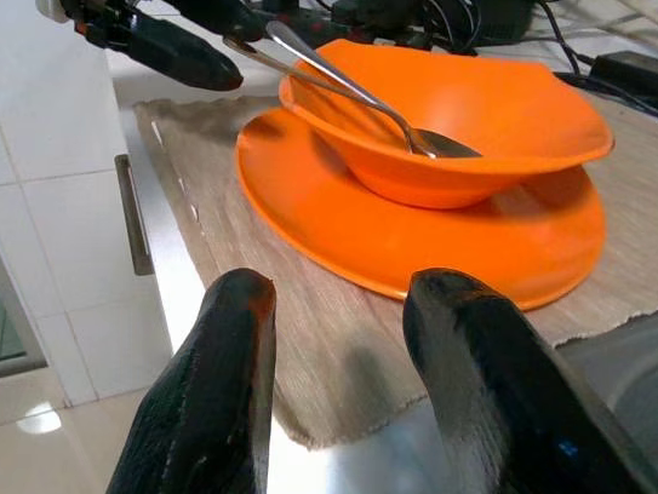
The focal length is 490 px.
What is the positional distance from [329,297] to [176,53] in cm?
16.2

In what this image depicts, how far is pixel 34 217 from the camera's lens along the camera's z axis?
779mm

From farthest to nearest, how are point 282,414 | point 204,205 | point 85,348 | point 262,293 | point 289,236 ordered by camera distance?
point 85,348 → point 204,205 → point 289,236 → point 282,414 → point 262,293

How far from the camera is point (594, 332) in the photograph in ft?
0.700

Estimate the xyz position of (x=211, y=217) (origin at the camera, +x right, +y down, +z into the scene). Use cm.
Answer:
(-6.6, -1.6, 27.0)

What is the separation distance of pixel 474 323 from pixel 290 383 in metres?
0.110

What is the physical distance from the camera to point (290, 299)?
209 mm

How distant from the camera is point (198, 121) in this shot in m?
0.369

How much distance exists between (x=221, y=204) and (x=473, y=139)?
6.82 inches

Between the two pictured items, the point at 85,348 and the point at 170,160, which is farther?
the point at 85,348

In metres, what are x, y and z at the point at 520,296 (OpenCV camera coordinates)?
(0.085, 0.022, 0.220)

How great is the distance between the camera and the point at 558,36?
1.835ft

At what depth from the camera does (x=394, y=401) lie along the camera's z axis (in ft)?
0.562

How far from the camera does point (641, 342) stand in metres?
0.217

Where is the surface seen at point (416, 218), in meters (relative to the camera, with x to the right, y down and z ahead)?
(0.048, -0.015, 0.272)

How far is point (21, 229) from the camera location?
2.572 feet

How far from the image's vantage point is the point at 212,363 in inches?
2.60

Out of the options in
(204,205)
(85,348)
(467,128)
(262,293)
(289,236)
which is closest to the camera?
(262,293)

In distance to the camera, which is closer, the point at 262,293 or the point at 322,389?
the point at 262,293

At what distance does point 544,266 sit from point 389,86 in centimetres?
16.9

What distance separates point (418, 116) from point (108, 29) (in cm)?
20.1

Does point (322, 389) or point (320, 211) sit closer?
point (322, 389)

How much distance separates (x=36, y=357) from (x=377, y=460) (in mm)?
1036
